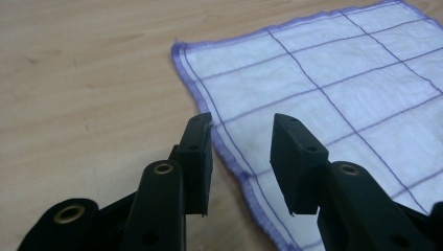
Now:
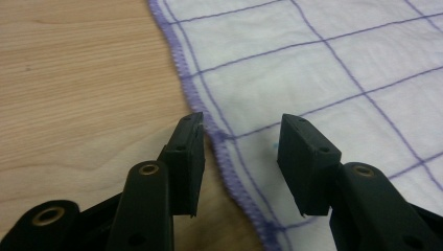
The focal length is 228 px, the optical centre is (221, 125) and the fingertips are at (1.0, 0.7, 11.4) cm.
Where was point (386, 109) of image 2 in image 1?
[374, 145]
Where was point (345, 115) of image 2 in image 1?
[341, 152]
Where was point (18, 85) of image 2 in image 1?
[80, 140]
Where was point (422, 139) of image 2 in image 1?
[406, 169]
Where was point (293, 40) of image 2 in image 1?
[294, 90]
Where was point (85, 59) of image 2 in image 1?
[129, 116]
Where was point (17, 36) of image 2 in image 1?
[74, 99]
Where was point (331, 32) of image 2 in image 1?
[325, 81]
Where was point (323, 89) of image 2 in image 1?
[322, 131]
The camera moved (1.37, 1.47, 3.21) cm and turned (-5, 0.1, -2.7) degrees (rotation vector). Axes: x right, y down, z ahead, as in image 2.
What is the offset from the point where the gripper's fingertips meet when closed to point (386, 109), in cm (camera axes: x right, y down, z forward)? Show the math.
In image 1: (374, 145)
Lens distortion: small
Without the rotation = (374, 145) rotated by (5, -0.1, 2.7) degrees = (372, 132)
Parallax in y = 132 − 109 = 23 px
Pixels from centre = 132 − 125 = 7 px
Depth = (focal length × move down − pixels from centre × move ahead) / parallax = (228 × 1.47 − 7 × 3.21) / 23 = (335.16 − 22.47) / 23 = 312.69 / 23 = 13.6 cm
Right of the camera = (x − centre x) × depth / focal length = (386 − 221) × 13.6 / 228 = 9.8 cm
Down from the camera = (y − centre y) × depth / focal length = (109 − 125) × 13.6 / 228 = -1.0 cm
From the fingertips = (right, down, depth) − fingertips = (9.8, -1.0, 13.6) − (1.0, 0.7, 11.4) = (8.8, -1.7, 2.2) cm
Between the fingers? no
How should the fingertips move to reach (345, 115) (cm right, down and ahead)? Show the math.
In image 1: (341, 152)
Lens distortion: small
Without the rotation = (341, 152) rotated by (5, -0.1, 2.7) degrees = (339, 138)
Parallax in y = 138 − 115 = 23 px
Pixels from centre = 138 − 125 = 13 px
Depth = (focal length × move down − pixels from centre × move ahead) / parallax = (228 × 1.47 − 13 × 3.21) / 23 = (335.16 − 41.73) / 23 = 293.43 / 23 = 12.8 cm
Right of the camera = (x − centre x) × depth / focal length = (345 − 221) × 12.8 / 228 = 7.0 cm
Down from the camera = (y − centre y) × depth / focal length = (115 − 125) × 12.8 / 228 = -0.6 cm
From the fingertips = (right, down, depth) − fingertips = (7.0, -0.6, 12.8) − (1.0, 0.7, 11.4) = (6.0, -1.3, 1.4) cm
Between the fingers? no
